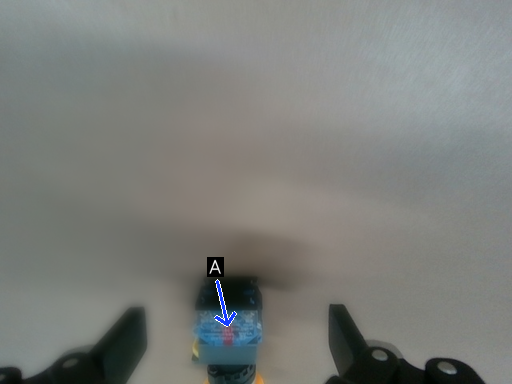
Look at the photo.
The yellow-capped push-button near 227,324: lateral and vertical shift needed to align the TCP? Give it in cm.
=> 0.6 cm left / 0.5 cm down.
